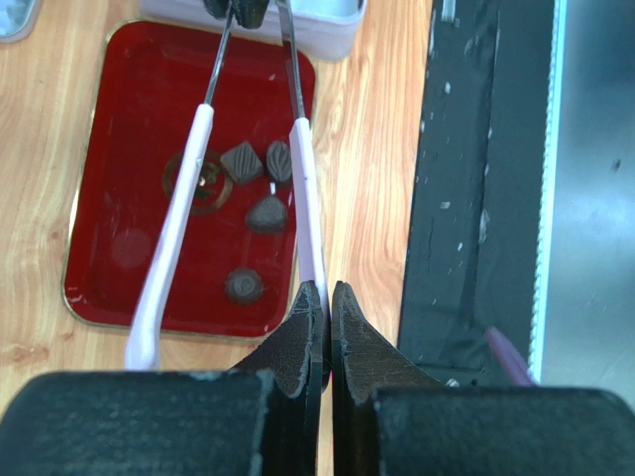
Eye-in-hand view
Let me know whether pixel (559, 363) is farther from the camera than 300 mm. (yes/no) Yes.
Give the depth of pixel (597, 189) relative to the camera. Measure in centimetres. Close to 38.3 cm.
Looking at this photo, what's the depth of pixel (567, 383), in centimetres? About 36.4 cm from the camera.
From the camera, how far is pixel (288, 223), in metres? Its depth is about 0.347 m.
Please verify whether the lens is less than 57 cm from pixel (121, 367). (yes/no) Yes.
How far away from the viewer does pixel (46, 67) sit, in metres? Its depth is about 0.347 m.
